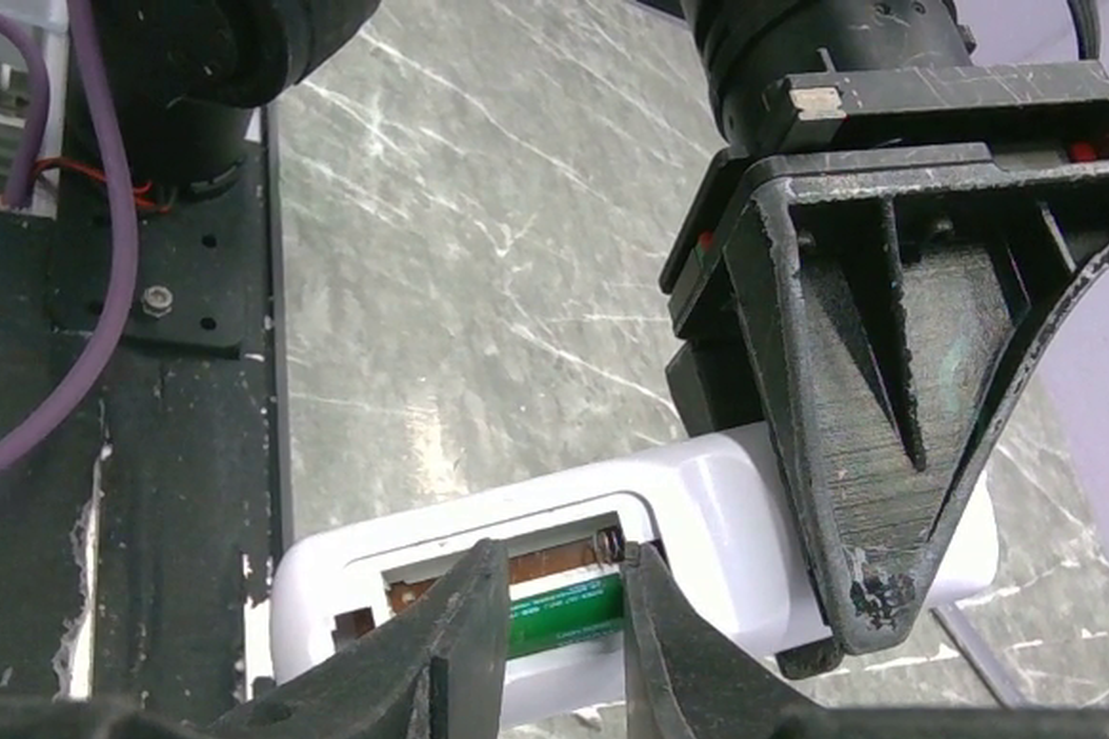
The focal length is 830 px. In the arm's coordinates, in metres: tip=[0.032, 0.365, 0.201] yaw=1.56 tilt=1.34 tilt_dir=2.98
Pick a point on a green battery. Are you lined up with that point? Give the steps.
Green battery: pixel (561, 618)
Going straight down, the gripper lands at: (540, 566)
Offset right in the picture: about 0.003 m
Offset up in the picture: about -0.010 m
Picture right, in the arm's axes = (cos(yaw), sin(yaw)) = (cos(1.56), sin(1.56)) = (0.011, 1.000)
Picture up, in the arm's axes = (-sin(yaw), cos(yaw)) = (-1.000, 0.011)
Move = offset right * picture right + offset up * picture up = 0.003 * (0.011, 1.000) + (-0.010) * (-1.000, 0.011) = (0.010, 0.003) m
Goal = tip + move = (0.032, 0.365) + (0.010, 0.003) = (0.042, 0.368) m
Distance to move = sqrt(0.010^2 + 0.003^2) = 0.010 m
Lined up (within 0.02 m)? 0.010 < 0.02, so yes
